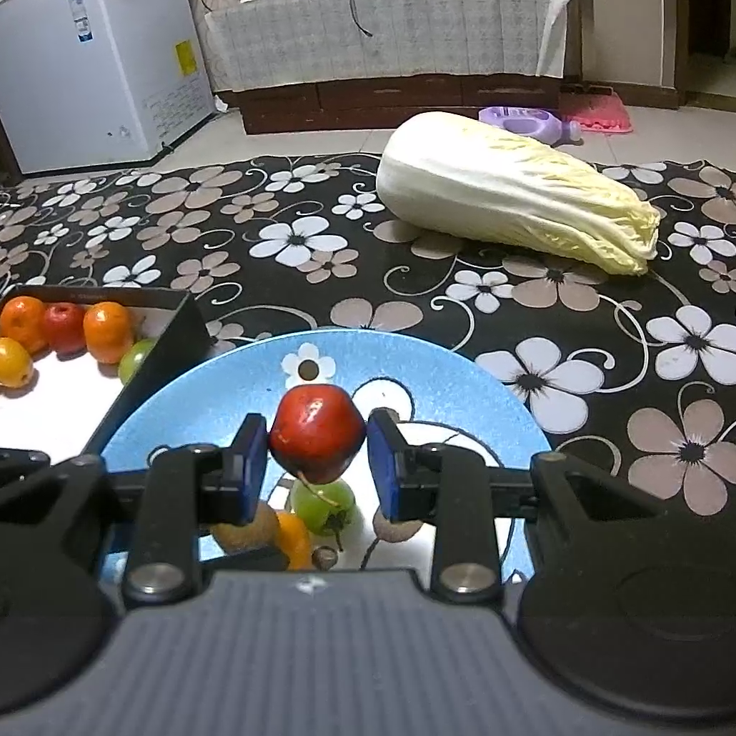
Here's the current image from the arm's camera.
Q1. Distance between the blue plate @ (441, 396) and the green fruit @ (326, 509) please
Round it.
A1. 3 in.

